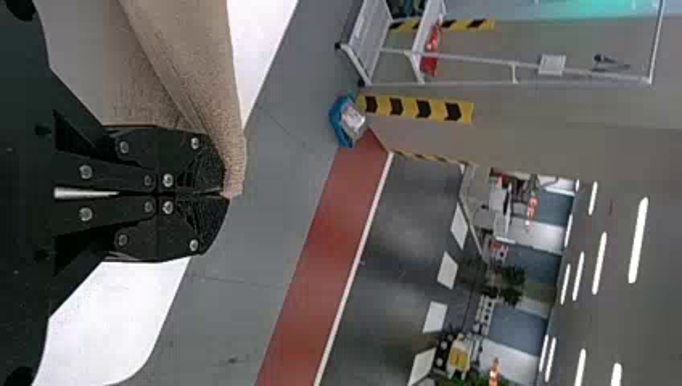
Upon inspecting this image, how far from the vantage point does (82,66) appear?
0.347 meters

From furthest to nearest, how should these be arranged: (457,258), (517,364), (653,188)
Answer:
1. (517,364)
2. (457,258)
3. (653,188)

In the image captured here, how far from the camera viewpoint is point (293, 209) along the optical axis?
2052mm

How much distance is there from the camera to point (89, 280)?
39.4 centimetres

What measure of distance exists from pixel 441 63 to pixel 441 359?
7257mm

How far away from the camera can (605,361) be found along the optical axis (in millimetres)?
5467

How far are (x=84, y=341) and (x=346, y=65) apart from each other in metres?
2.129

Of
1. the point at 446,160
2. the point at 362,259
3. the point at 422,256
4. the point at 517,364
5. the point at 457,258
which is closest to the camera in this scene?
the point at 446,160

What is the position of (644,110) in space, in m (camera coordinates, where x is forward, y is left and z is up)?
(1.707, -1.470, 0.402)

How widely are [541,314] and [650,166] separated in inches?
479.21

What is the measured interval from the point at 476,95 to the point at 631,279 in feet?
16.335

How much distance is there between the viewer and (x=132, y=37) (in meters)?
0.381

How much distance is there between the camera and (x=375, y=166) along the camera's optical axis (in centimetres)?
296.8

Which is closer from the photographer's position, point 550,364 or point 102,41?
point 102,41

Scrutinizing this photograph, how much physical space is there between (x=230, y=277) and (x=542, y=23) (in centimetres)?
228.6

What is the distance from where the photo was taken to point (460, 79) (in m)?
2.178

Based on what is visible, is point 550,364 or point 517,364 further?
point 517,364

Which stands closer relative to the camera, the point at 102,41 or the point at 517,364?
the point at 102,41

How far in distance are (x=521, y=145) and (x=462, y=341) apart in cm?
728.0

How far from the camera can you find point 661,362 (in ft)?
11.984

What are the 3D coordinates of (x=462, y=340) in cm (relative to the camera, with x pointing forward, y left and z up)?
(838.7, -280.4, -359.1)

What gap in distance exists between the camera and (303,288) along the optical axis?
232.5cm

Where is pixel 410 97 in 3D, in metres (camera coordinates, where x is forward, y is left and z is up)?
(2.299, -0.426, 0.621)
